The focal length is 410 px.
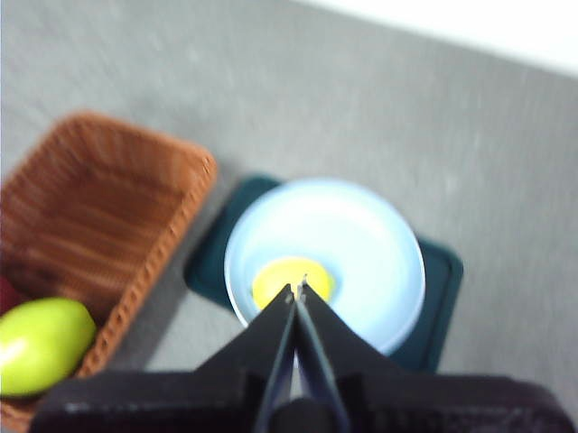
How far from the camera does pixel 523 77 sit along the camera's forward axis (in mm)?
609

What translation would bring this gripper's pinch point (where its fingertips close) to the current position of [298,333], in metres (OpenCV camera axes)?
(0.000, 0.004, -0.008)

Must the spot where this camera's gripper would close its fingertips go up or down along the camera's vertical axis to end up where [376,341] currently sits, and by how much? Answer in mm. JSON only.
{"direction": "down", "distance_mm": 89}

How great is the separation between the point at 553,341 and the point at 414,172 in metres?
0.23

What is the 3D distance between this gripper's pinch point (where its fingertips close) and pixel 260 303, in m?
0.26

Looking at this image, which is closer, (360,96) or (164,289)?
(164,289)

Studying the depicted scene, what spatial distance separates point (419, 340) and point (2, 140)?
0.56 metres

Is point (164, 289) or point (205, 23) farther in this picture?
point (205, 23)

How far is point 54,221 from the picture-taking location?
1.488 feet

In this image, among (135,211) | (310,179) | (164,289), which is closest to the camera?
(164,289)

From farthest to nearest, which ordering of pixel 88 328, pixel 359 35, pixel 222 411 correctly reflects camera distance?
pixel 359 35 → pixel 88 328 → pixel 222 411

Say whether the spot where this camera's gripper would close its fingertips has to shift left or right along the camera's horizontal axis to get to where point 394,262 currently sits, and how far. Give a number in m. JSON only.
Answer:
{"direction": "right", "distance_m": 0.102}

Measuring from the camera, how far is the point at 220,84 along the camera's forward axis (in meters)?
0.60

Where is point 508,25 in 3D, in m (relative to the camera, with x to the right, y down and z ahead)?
(0.314, -0.280, 0.603)

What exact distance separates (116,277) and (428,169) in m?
0.39

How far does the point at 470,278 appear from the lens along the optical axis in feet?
1.43

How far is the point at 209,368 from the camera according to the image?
7.4 centimetres

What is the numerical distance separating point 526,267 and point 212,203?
0.36 meters

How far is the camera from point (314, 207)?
458 millimetres

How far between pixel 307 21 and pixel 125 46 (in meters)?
0.29

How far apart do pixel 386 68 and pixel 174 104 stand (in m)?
0.32

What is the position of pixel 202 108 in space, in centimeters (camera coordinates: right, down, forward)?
(-13.0, -14.9, 56.8)

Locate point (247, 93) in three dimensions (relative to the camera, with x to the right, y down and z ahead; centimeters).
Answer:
(-6.9, -17.6, 58.7)

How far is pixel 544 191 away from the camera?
50.0 cm

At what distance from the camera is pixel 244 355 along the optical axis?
8.5 centimetres

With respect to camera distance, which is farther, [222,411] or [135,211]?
[135,211]

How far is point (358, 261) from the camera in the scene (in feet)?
1.43
